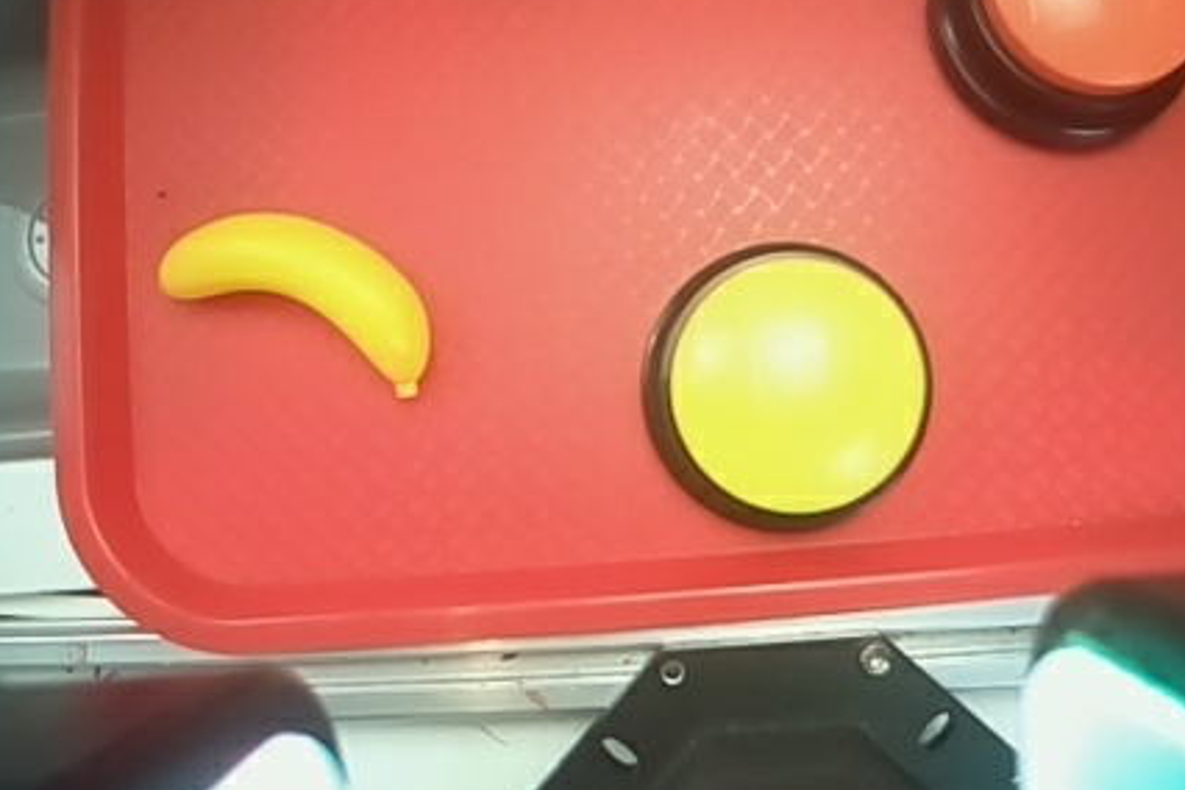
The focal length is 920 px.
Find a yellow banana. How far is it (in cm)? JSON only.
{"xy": [304, 290], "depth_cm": 27.4}
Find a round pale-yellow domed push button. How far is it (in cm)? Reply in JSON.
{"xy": [788, 376], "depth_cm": 26.1}
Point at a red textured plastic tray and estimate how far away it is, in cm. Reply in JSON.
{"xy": [696, 82], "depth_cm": 29.6}
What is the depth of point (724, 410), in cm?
26.3
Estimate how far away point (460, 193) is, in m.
0.292
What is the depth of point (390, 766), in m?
0.289
